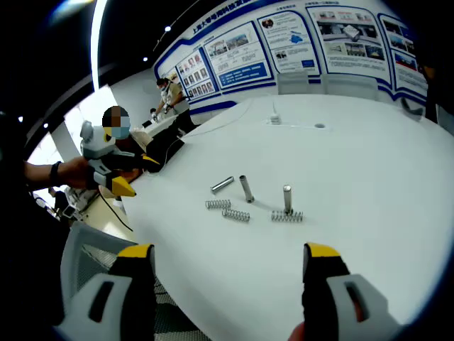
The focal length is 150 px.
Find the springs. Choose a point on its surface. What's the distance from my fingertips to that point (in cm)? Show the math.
Where the fingertips would meet: at (234, 244), depth ≈ 12.5 cm
Springs: at (235, 215), depth ≈ 26.1 cm
Forward = object depth - fingertip depth = 26.1 - 12.5 = 13.6 cm
Right of the fingertips ≈ 0.7 cm
Down from the fingertips ≈ 0.9 cm
Distance = √(forward² + right² + down²) = √(13.6² + 0.7² + 0.9²) = 13.6 cm
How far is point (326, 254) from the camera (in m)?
0.077
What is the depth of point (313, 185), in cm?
25.6
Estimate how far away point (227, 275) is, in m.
0.181
